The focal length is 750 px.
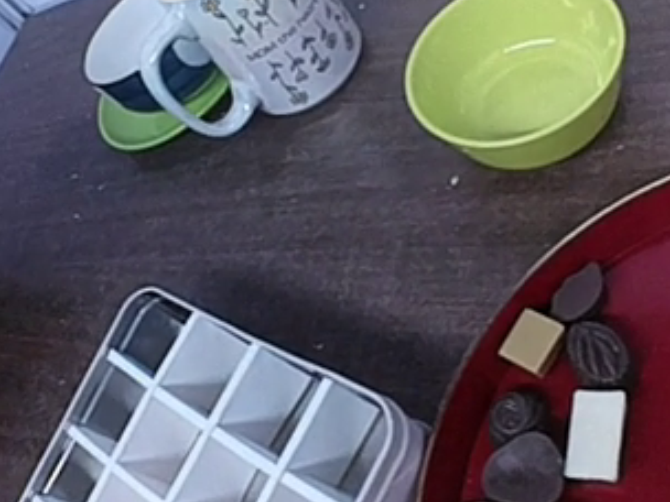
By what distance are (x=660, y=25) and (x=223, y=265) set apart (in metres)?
0.292

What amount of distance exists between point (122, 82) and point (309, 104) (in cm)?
13.4

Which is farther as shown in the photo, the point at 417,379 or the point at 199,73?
the point at 199,73

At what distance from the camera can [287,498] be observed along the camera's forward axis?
0.993ft

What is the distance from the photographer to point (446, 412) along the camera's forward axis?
0.309 metres

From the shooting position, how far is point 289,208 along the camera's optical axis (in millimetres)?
448

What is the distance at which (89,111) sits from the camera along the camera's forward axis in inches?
24.76

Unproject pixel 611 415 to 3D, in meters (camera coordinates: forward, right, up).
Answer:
(0.279, 0.109, -0.066)

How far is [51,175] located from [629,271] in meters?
0.480

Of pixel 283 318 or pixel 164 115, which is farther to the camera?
pixel 164 115

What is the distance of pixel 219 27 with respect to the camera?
0.411 meters

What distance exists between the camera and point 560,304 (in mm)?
316

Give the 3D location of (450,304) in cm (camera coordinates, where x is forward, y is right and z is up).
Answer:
(36.2, 5.6, -2.6)

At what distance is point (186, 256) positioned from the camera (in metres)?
0.473

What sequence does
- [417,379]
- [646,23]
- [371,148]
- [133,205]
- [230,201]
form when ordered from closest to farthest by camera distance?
1. [417,379]
2. [646,23]
3. [371,148]
4. [230,201]
5. [133,205]

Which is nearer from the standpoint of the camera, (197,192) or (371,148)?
(371,148)

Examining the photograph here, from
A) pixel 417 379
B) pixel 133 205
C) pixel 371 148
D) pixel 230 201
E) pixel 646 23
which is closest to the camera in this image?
pixel 417 379

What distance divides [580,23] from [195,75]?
26.7cm

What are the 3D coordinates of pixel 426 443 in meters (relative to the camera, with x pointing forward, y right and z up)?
(0.309, 0.038, -0.082)

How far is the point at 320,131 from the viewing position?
0.466 meters

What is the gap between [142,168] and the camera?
0.543 meters

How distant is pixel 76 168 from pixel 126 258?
134mm

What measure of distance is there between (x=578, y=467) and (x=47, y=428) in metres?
0.345
